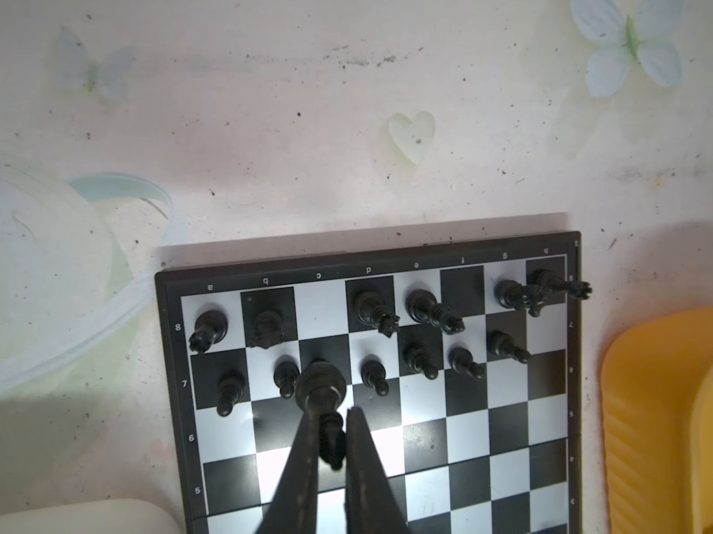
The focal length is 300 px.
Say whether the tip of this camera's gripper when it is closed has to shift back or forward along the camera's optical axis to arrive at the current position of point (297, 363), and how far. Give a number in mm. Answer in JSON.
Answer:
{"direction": "forward", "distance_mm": 90}

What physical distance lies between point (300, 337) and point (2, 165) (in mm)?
191

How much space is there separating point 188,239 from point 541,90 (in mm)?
263

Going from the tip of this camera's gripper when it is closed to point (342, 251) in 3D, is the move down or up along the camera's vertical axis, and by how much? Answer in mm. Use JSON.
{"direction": "up", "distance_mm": 58}

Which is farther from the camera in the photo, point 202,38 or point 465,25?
point 465,25

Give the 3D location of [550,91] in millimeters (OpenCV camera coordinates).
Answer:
(140, -120, 227)

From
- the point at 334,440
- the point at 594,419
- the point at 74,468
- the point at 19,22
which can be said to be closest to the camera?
the point at 334,440

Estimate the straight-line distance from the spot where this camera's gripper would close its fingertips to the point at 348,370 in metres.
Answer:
0.099

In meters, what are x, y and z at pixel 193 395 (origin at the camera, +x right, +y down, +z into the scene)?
(-0.097, 0.071, 0.173)

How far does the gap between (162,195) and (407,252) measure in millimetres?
154

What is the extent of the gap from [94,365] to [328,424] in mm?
172

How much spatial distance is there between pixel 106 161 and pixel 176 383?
128 millimetres

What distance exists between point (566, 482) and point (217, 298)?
28.1 centimetres

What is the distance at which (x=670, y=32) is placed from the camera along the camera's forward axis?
0.807 feet

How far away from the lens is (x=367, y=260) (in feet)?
0.621

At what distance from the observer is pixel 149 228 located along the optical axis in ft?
0.567

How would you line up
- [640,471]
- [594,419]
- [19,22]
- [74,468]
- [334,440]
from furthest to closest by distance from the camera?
[594,419] > [640,471] > [74,468] > [19,22] > [334,440]

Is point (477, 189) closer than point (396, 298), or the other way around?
point (396, 298)

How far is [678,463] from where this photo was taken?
0.206 meters

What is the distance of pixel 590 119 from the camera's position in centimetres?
23.7

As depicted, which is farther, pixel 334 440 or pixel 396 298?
pixel 396 298

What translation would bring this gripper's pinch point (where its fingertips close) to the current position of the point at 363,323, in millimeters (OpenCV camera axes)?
(12, -15, 96)

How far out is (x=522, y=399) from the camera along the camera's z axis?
22.7 centimetres

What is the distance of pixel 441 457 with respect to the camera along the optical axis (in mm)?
216

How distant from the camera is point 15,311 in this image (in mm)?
160

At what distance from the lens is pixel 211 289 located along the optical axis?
16.9cm

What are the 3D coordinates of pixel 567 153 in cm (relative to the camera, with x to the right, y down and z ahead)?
(15.6, -8.0, 23.5)
